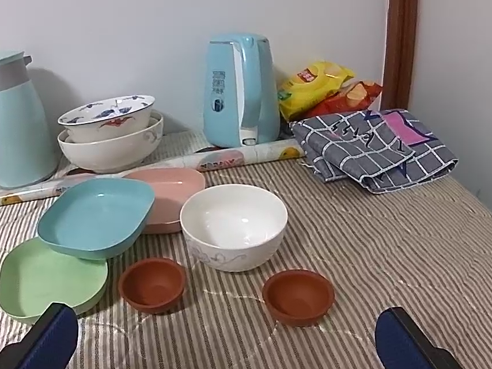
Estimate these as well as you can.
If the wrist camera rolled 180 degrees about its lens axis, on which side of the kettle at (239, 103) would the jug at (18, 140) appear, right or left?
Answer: Right
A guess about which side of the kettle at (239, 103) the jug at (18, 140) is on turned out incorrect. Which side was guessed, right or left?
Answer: Right
